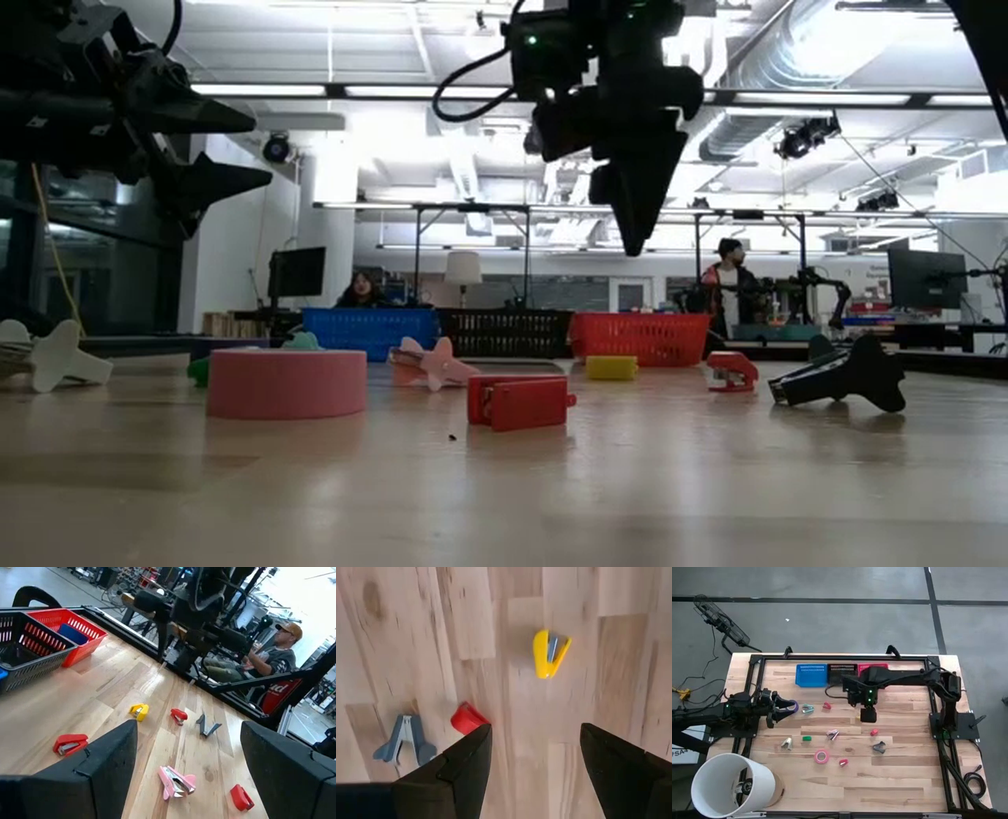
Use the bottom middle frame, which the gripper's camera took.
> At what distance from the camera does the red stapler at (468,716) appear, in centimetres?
21.6 centimetres
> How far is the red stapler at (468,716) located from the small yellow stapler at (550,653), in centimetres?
9.6 centimetres
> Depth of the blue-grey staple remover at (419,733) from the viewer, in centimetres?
24.4 centimetres
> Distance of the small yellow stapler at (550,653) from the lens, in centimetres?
18.5 centimetres
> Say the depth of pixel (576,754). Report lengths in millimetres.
227 millimetres
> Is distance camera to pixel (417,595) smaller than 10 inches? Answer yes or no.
yes
